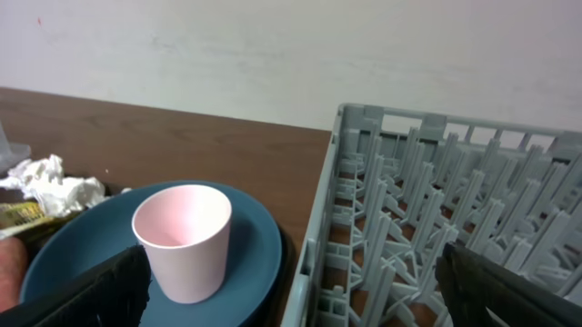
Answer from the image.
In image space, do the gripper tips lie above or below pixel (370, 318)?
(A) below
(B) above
B

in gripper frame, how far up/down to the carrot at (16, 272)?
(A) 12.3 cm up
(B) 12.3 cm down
B

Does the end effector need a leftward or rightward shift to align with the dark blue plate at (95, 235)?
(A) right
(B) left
B

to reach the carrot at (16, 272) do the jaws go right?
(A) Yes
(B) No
B

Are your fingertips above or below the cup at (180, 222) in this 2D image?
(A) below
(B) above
A

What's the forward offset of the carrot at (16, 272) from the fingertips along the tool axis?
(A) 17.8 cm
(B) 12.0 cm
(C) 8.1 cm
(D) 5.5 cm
B

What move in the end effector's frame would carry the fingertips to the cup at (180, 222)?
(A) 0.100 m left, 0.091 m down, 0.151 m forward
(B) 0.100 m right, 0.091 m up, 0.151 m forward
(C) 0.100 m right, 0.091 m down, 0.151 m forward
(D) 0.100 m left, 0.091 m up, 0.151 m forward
A

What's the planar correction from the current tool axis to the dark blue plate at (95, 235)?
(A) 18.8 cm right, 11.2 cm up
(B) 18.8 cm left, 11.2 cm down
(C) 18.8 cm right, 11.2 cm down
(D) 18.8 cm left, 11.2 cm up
B

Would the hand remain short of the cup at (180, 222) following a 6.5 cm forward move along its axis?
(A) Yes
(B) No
A

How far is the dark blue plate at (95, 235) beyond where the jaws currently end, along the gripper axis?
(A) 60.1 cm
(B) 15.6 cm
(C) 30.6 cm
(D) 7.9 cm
B

